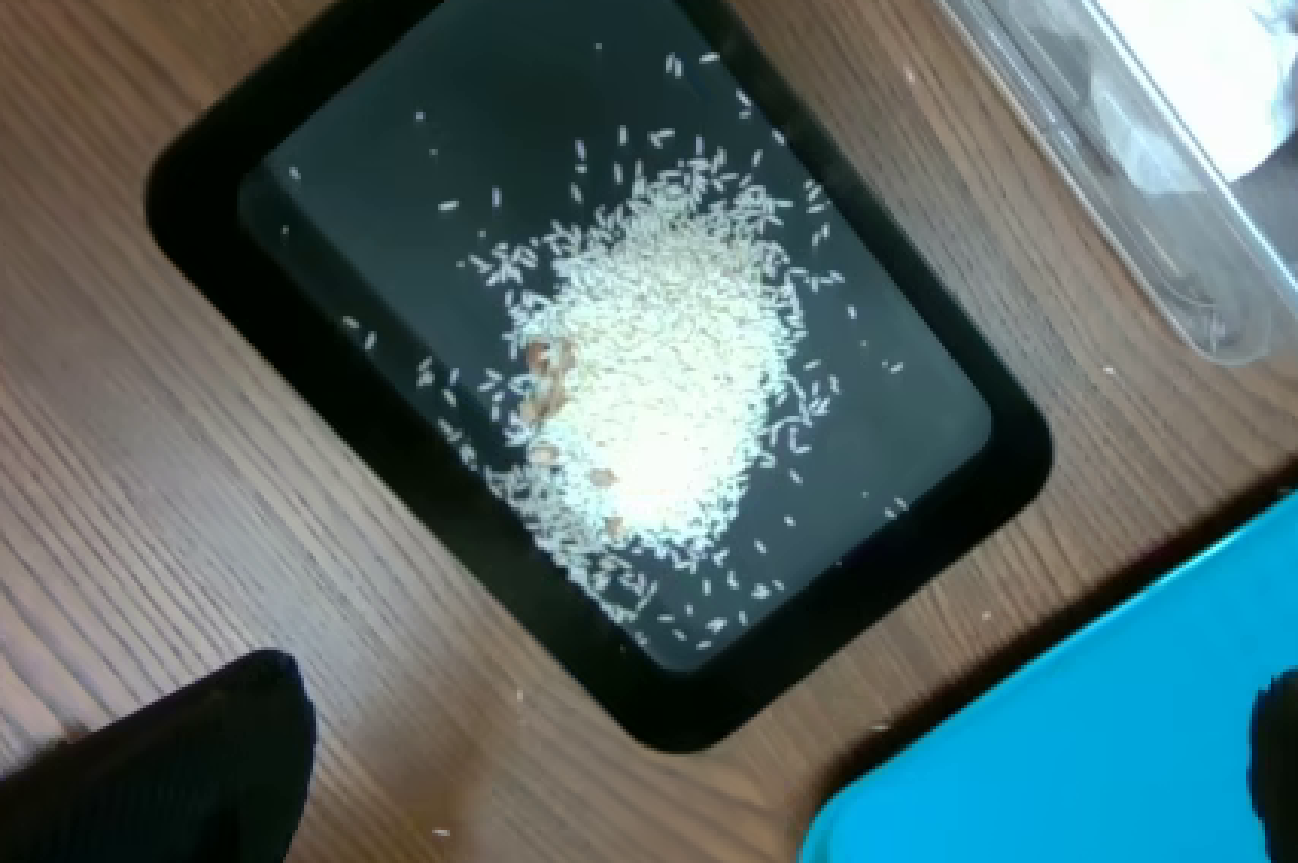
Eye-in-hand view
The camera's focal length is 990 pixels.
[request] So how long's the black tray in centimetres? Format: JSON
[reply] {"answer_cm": 29.6}
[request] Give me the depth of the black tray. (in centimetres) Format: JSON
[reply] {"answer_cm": 34.3}
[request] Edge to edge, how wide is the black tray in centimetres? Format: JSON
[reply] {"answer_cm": 20.6}
